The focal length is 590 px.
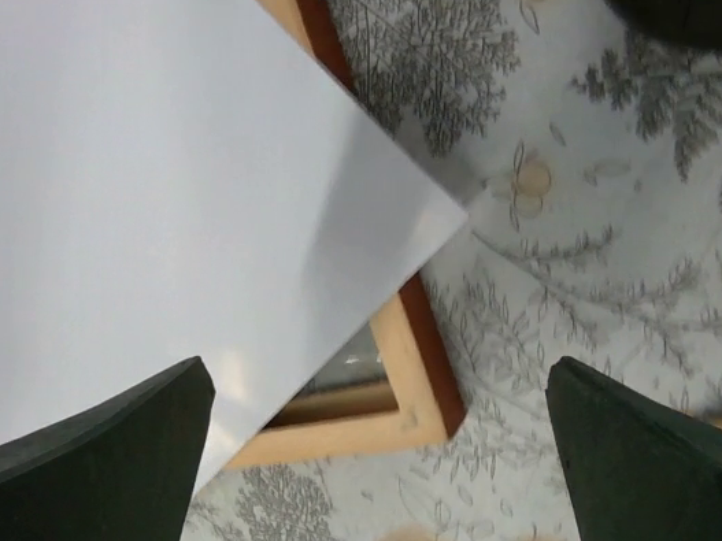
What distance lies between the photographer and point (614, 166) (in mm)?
165

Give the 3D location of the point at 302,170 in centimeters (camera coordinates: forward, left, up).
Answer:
(20.0, 1.9, 3.3)

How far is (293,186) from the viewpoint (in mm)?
203

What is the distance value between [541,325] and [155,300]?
159 millimetres

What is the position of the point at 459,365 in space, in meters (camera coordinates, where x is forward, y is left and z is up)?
(0.203, -0.034, -0.033)

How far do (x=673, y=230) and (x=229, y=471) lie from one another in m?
0.211

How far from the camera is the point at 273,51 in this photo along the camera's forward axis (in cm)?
19.3

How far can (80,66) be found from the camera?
0.243 m

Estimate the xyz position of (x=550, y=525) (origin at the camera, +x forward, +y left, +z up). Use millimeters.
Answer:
(202, -67, -90)

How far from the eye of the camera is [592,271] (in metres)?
0.175

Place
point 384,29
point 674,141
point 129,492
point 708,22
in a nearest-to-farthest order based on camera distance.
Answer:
1. point 129,492
2. point 708,22
3. point 674,141
4. point 384,29

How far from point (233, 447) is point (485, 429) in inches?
4.14

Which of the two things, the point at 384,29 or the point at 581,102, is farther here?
the point at 384,29

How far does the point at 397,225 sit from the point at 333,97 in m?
0.044

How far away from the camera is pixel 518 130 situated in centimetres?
17.5

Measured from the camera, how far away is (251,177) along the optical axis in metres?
0.211

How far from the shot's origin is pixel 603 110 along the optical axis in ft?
0.534

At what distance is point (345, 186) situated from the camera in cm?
19.2

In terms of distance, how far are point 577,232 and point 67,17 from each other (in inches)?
8.30

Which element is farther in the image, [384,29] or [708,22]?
[384,29]

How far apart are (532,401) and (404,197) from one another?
0.080m

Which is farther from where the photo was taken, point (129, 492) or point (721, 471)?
point (129, 492)

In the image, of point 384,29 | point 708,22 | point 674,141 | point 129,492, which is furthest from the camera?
point 384,29
